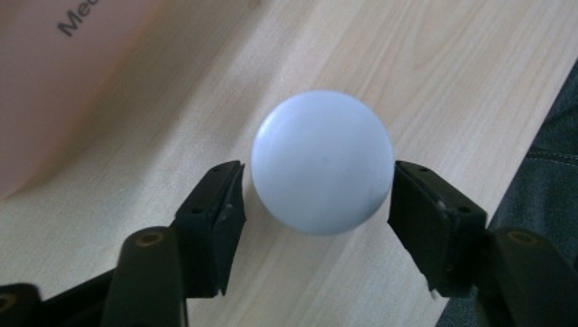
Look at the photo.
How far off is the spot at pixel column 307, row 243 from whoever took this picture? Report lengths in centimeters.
13.5 cm

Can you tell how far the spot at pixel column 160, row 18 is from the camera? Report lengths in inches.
5.1 in

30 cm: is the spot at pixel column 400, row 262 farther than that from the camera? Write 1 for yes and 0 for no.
0

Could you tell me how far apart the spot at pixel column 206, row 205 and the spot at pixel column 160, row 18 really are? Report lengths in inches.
4.0 in

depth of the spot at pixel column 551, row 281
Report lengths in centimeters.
5.3 cm

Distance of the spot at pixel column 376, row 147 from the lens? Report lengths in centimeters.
9.1 cm

